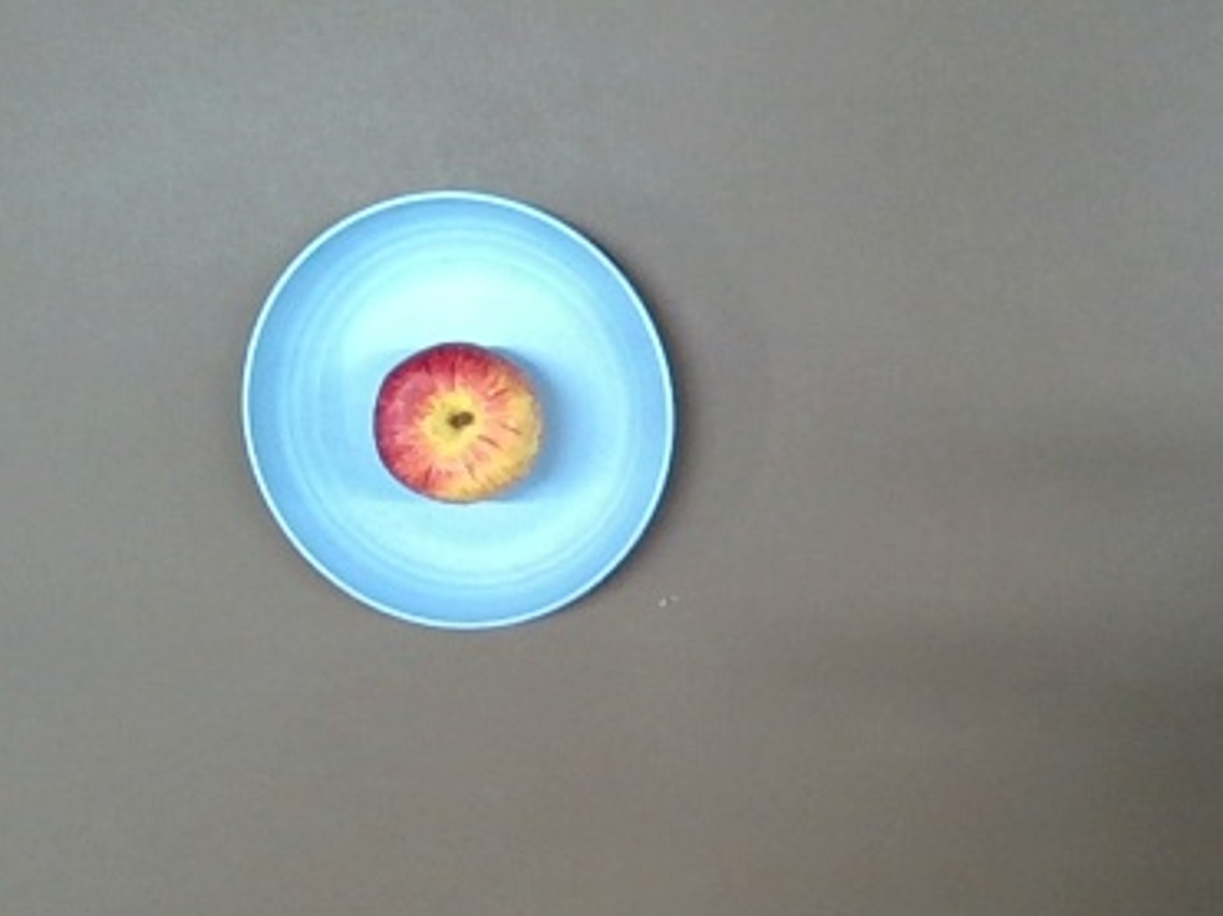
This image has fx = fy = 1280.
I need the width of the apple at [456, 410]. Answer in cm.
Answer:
about 7 cm
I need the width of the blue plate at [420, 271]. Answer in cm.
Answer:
about 20 cm
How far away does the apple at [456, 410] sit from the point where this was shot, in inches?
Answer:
about 21 in
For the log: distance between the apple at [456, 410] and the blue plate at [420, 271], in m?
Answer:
about 0.09 m
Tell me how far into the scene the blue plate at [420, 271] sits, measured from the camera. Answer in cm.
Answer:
about 59 cm
